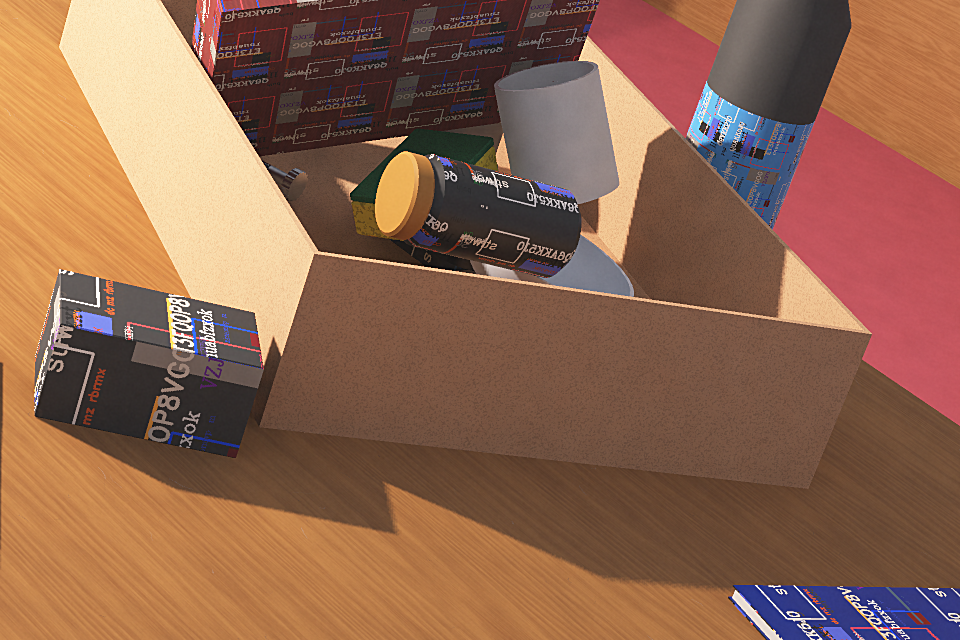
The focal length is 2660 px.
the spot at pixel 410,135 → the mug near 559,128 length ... 0.13 m
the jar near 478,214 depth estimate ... 1.70 m
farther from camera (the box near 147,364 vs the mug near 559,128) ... the mug
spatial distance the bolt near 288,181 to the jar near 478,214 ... 0.29 m
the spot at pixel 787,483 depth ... 1.79 m
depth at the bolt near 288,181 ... 1.95 m
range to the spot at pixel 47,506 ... 1.46 m
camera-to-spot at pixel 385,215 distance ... 1.71 m
